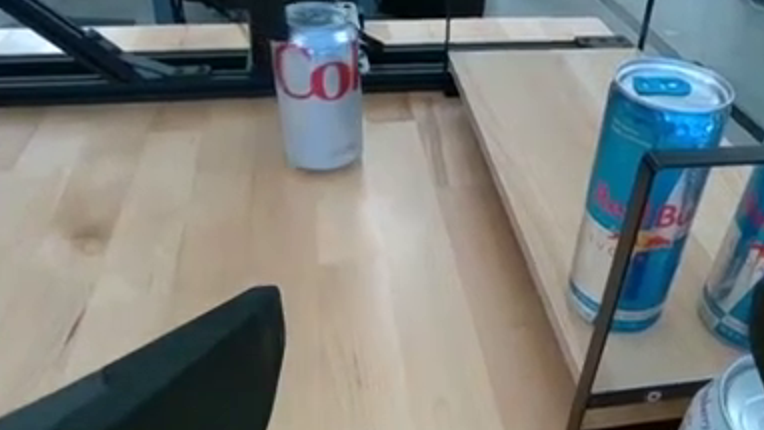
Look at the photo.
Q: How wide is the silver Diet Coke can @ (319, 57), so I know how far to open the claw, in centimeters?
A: 6.0 cm
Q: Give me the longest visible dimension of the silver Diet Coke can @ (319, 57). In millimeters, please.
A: 129 mm
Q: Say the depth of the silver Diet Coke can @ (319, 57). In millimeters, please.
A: 471 mm
